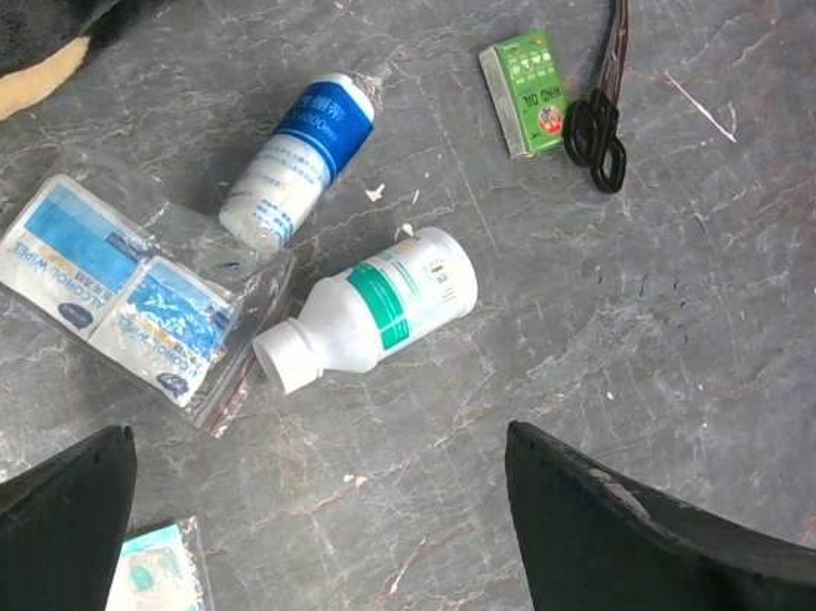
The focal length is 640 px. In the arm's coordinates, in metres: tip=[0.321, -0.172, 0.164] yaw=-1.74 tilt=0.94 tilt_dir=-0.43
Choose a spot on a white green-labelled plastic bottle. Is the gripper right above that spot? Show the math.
White green-labelled plastic bottle: pixel (391, 299)
Going straight down, the gripper lands at: (210, 402)
Gap right in the picture ≈ 0.071 m
Gap up in the picture ≈ 0.045 m
Picture right, in the arm's axes = (cos(yaw), sin(yaw)) = (cos(-1.74), sin(-1.74)) = (-0.168, -0.986)
Picture up, in the arm's axes = (-sin(yaw), cos(yaw)) = (0.986, -0.168)
Move = gap right × picture right + gap up × picture up = 0.071 × (-0.168, -0.986) + 0.045 × (0.986, -0.168) = (0.032, -0.078) m
Goal = tip + move = (0.321, -0.172) + (0.032, -0.078) = (0.353, -0.250) m
Length of the move = √(0.032² + (-0.078)²) = 0.084 m
Lined up (within 0.02 m)? 0.084 ≥ 0.02, so no
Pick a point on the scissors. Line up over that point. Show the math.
Scissors: pixel (591, 144)
Going straight down, the gripper lands at: (210, 402)
Gap right in the picture ≈ 0.203 m
Gap up in the picture ≈ 0.135 m
Picture right, in the arm's axes = (cos(yaw), sin(yaw)) = (cos(-1.74), sin(-1.74)) = (-0.168, -0.986)
Picture up, in the arm's axes = (-sin(yaw), cos(yaw)) = (0.986, -0.168)
Move = gap right × picture right + gap up × picture up = 0.203 × (-0.168, -0.986) + 0.135 × (0.986, -0.168) = (0.099, -0.223) m
Goal = tip + move = (0.321, -0.172) + (0.099, -0.223) = (0.420, -0.395) m
Length of the move = √(0.099² + (-0.223)²) = 0.244 m
Already lined up (within 0.02 m)? 0.244 ≥ 0.02, so no
